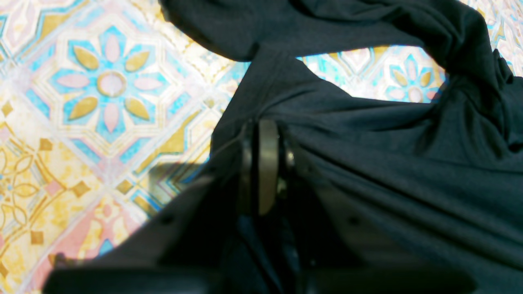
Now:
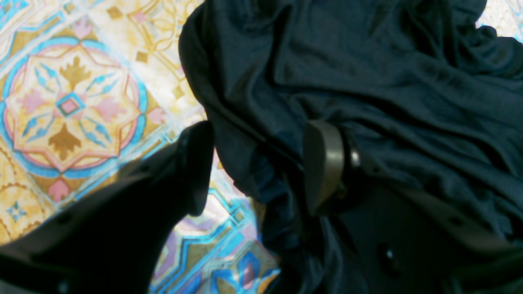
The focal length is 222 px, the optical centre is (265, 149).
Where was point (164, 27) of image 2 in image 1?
out of view
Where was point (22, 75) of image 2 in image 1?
out of view
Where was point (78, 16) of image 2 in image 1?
out of view
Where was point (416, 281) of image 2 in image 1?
on the gripper
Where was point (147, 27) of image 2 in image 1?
out of view
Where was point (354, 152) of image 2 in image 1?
on the gripper
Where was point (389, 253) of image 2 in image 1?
on the gripper
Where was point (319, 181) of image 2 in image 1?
on the gripper
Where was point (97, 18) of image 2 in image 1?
out of view
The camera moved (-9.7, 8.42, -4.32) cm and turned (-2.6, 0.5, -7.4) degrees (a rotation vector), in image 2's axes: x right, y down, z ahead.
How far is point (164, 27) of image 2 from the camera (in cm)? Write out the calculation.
Match in image 1: out of view, so can't triangulate
Estimated depth ≈ 15.7 cm
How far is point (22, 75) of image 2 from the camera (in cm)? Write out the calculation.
Match in image 1: out of view, so can't triangulate
Estimated depth ≈ 13.3 cm
